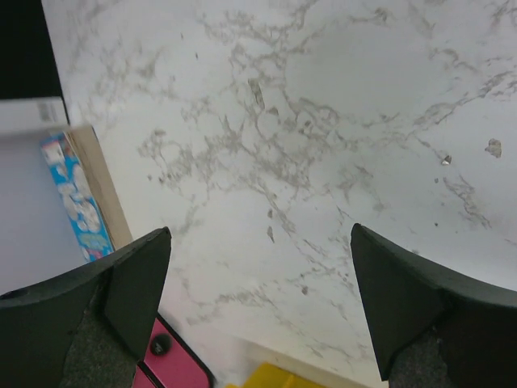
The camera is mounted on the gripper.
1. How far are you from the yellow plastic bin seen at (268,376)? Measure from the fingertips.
264 mm
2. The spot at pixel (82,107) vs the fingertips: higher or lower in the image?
higher
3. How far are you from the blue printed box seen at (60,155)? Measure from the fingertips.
410 mm
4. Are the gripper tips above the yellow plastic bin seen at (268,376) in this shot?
yes
